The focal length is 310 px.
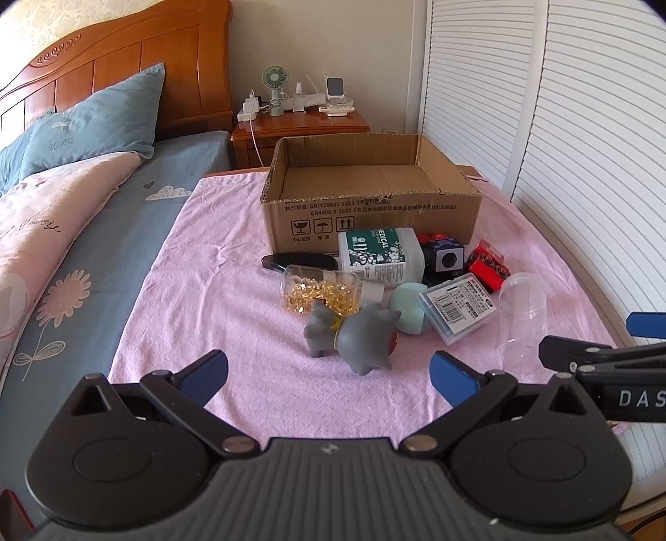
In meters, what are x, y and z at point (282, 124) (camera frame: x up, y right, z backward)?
(0.547, -0.166, -0.994)

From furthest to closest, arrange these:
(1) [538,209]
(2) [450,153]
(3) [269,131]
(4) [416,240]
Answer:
(2) [450,153]
(3) [269,131]
(1) [538,209]
(4) [416,240]

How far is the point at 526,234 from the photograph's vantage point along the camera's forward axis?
1.291 feet

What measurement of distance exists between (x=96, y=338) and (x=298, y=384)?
34.7 cm

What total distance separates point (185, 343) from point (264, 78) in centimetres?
110.2

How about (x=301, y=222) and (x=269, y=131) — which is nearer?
(x=301, y=222)

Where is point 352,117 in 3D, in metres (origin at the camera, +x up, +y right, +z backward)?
(0.602, 0.086, -1.051)

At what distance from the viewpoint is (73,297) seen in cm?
42.6

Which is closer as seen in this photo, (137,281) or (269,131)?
(137,281)

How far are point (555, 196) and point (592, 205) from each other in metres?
0.113

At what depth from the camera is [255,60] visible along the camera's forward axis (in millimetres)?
1049

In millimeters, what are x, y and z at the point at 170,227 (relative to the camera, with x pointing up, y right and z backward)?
(108, -333, -582)

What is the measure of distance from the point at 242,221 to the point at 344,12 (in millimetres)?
1182

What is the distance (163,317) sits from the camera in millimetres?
301

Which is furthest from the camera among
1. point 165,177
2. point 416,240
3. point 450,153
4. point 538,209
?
point 450,153

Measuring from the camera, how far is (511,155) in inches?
26.07

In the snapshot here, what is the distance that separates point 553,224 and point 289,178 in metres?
0.578

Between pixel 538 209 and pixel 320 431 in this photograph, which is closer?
pixel 320 431

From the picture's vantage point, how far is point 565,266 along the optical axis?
0.344 meters

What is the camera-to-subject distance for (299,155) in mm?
516

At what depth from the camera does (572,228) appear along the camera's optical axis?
0.501 metres

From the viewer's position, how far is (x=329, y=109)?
105.2 cm

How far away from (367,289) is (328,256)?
0.304 ft
